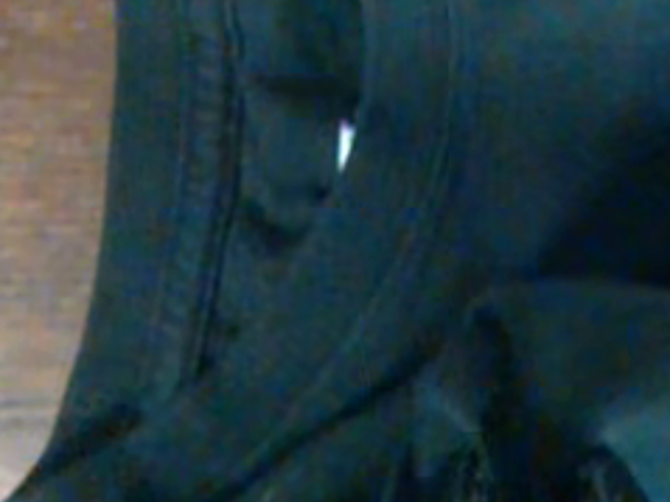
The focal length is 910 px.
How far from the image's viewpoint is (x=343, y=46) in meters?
0.181

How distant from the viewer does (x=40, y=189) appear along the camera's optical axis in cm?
19.4

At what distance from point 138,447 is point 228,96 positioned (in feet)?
0.228

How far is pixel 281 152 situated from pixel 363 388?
0.159ft

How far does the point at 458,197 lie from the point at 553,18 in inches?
1.61

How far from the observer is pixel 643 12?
0.173 m

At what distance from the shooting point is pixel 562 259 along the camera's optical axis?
181 mm

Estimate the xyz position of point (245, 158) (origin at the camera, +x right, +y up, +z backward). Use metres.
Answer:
(-0.016, 0.018, -0.185)

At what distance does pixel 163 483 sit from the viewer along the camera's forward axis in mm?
189

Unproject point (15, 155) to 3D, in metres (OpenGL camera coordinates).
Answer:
(-0.060, 0.019, -0.194)

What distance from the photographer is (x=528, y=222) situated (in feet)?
0.593

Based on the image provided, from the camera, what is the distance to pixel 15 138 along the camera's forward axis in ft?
0.637

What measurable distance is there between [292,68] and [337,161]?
0.020 metres

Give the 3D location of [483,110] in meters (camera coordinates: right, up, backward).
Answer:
(0.030, 0.028, -0.180)

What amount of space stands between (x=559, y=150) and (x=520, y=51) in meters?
0.021

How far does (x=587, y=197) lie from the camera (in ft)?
0.587

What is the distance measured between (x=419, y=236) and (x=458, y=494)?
0.102 m

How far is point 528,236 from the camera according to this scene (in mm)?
181
